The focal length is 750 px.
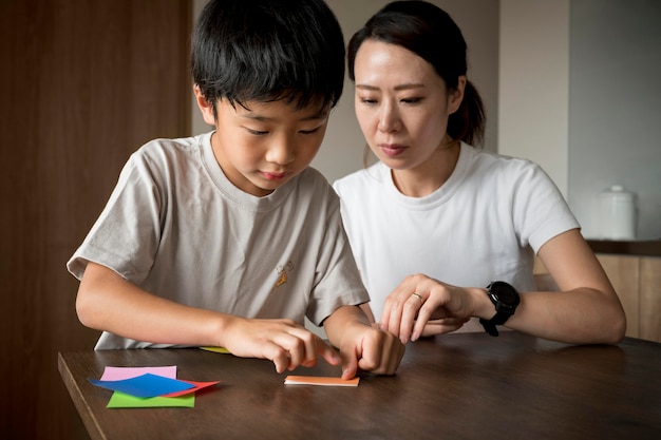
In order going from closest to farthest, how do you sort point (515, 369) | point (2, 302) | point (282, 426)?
point (282, 426) → point (515, 369) → point (2, 302)

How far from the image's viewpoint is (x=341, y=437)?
2.26ft

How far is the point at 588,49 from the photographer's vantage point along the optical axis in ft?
10.8

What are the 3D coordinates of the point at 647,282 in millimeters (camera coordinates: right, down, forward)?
(1197, 235, 2814)

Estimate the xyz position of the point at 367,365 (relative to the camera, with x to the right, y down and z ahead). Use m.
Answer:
(0.05, 0.19, 0.95)

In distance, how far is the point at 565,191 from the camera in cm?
333

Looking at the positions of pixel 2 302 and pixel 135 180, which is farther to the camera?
pixel 2 302

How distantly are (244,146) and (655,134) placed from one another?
2.42 meters

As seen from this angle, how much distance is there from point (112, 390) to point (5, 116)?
95.7 inches

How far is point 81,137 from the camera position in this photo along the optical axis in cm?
308

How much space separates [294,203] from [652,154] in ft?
7.19

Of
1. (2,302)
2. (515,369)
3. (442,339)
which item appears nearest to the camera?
(515,369)

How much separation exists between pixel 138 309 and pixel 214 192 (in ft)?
0.95

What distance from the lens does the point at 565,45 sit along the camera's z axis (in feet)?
11.0

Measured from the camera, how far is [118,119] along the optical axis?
124 inches

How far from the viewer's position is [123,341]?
1.24m

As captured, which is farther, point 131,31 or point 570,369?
point 131,31

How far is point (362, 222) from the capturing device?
1.84 metres

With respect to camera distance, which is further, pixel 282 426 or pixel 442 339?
pixel 442 339

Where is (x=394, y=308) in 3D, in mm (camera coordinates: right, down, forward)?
(100, 139, 1170)

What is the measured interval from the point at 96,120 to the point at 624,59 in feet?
7.36

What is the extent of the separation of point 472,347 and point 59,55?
7.97 ft

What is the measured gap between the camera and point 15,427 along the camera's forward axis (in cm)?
299
